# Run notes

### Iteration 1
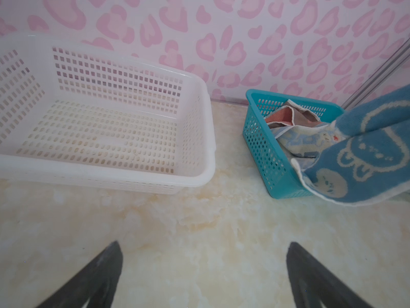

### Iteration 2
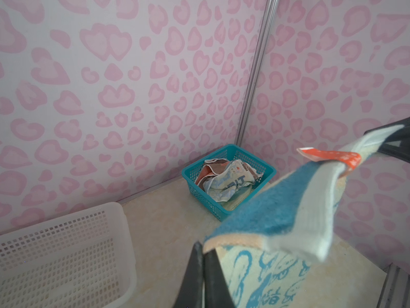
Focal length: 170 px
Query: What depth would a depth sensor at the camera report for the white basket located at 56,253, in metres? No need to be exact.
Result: Approx. 0.48 m.
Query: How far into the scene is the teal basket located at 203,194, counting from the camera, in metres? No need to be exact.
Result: Approx. 0.60 m.
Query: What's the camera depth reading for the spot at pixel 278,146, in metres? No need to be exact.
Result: Approx. 0.83 m.
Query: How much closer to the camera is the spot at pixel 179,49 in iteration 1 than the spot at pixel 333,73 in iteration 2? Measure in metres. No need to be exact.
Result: 0.15 m.
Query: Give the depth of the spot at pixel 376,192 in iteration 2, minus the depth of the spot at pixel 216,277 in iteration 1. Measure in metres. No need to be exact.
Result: 0.33 m.
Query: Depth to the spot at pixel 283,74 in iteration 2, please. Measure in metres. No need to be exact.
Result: Approx. 0.72 m.
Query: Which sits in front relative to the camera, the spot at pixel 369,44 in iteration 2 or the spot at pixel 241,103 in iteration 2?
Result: The spot at pixel 369,44 in iteration 2.
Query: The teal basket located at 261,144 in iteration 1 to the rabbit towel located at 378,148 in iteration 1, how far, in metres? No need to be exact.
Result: Approx. 0.19 m.
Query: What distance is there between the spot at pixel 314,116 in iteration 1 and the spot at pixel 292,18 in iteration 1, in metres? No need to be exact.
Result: Approx. 0.25 m.
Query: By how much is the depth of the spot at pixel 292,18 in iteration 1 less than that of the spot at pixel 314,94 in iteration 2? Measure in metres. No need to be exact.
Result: 0.21 m.
